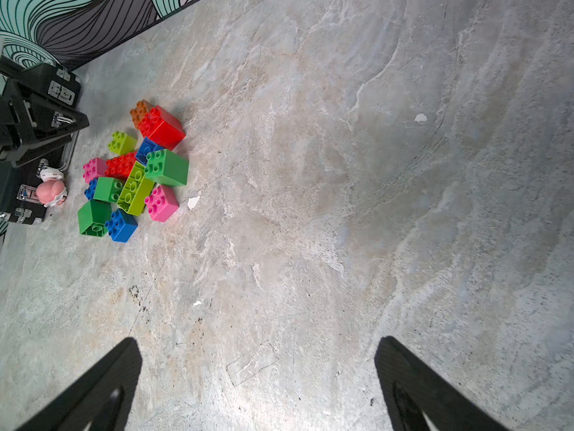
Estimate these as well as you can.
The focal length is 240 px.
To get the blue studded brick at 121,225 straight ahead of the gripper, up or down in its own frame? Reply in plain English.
In the gripper's frame, the vertical direction toward the blue studded brick at 121,225 is down.

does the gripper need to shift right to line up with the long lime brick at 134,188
no

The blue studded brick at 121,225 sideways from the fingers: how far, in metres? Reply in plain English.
Compared with the fingertips, the blue studded brick at 121,225 sits off to the side by 0.184 m left.

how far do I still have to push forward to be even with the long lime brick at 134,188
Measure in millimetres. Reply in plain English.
Looking down the gripper's axis, the fingertips are behind the long lime brick at 134,188 by 260 mm.

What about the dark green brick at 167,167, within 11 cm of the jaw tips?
no

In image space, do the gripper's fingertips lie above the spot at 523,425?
Yes.

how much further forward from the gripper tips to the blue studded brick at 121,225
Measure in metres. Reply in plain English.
The approach-axis offset between the TCP and the blue studded brick at 121,225 is 0.229 m.

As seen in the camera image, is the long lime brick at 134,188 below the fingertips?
No.

